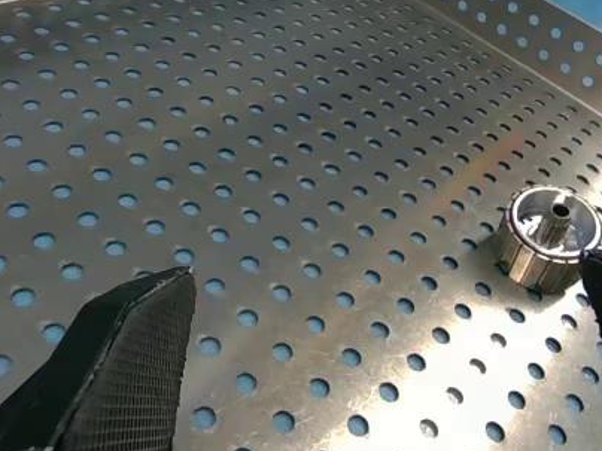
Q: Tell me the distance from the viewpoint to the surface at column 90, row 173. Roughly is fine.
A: I'd estimate 213 mm.
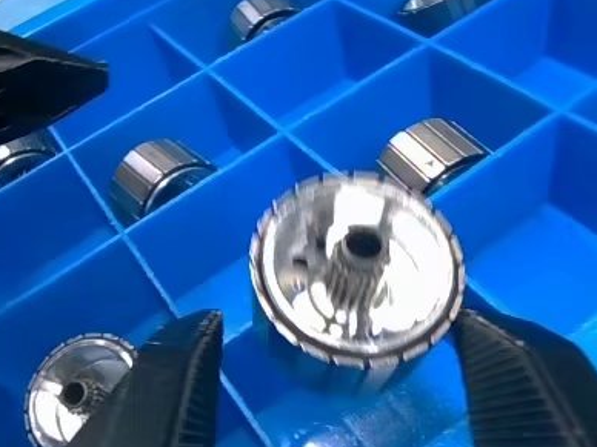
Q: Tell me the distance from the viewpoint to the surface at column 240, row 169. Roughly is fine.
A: I'd estimate 177 mm.
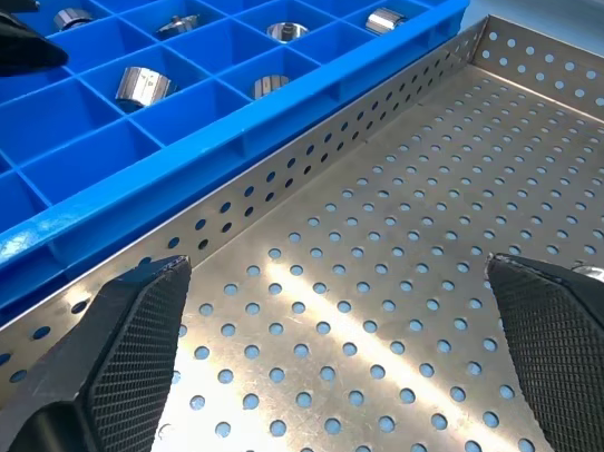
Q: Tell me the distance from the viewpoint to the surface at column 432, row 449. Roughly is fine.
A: I'd estimate 182 mm.
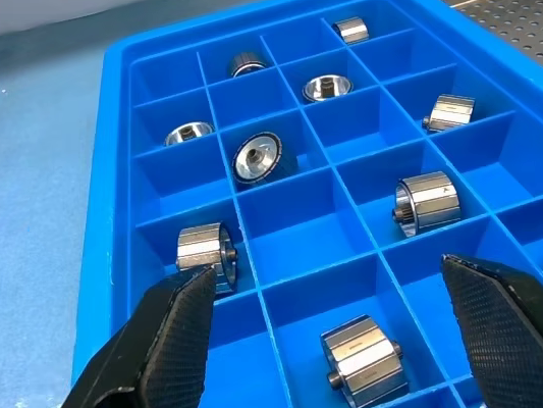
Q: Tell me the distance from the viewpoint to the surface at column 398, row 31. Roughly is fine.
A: I'd estimate 280 mm.
